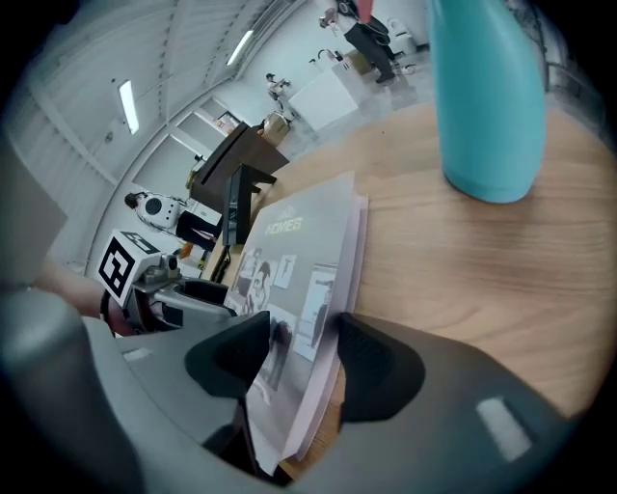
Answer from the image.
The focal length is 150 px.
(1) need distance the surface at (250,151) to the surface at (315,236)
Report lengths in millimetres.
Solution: 1373
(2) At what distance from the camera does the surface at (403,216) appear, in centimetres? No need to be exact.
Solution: 11
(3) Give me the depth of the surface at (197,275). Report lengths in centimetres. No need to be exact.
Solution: 275
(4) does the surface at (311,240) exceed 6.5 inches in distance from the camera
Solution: No
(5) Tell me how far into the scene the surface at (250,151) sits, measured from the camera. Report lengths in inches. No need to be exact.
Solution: 44
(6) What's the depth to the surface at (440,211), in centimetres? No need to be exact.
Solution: 9
